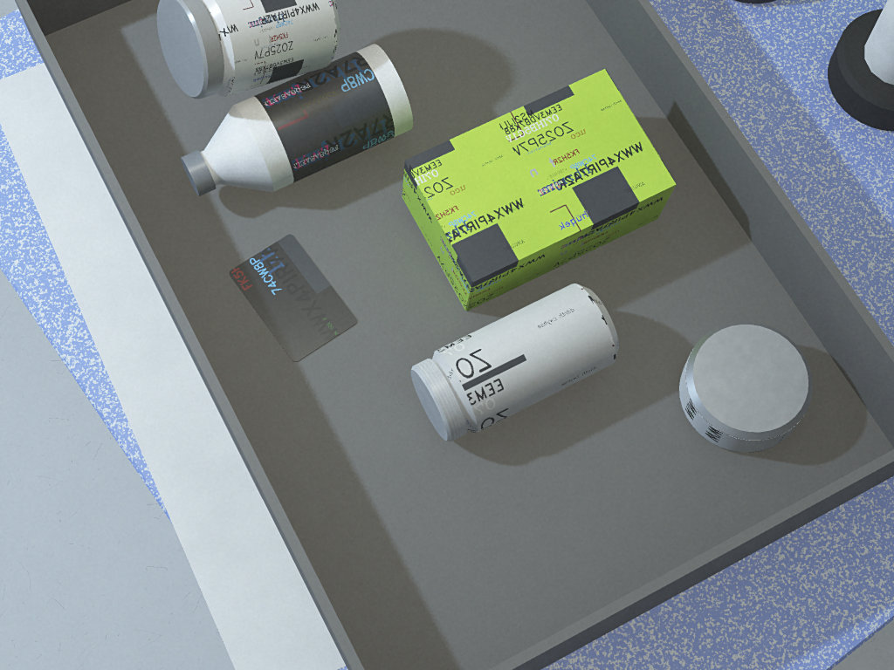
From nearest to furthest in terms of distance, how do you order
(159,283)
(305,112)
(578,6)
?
1. (159,283)
2. (305,112)
3. (578,6)

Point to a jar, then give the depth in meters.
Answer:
(244, 42), 0.918 meters

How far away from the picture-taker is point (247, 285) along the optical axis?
98.8 centimetres

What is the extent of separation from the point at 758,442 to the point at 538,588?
0.572ft

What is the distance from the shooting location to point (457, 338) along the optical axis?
97.6 cm

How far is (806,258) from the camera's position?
94.2 centimetres

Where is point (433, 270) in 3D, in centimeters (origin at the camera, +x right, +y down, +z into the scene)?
(-1.0, -4.6, 99.6)

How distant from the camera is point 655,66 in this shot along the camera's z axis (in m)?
1.03

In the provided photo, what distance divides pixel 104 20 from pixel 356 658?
0.54 meters

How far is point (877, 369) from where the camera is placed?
3.017 feet

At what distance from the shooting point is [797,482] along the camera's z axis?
93.8 centimetres

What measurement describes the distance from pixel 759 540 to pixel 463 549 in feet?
0.63

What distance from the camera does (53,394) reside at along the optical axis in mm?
1712

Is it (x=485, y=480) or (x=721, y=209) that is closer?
(x=485, y=480)

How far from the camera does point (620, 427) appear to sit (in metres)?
0.95

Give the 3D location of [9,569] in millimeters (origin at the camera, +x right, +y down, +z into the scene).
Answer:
(-510, 273, 1627)

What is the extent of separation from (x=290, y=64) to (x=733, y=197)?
0.33 m

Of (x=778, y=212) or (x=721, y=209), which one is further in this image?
(x=721, y=209)
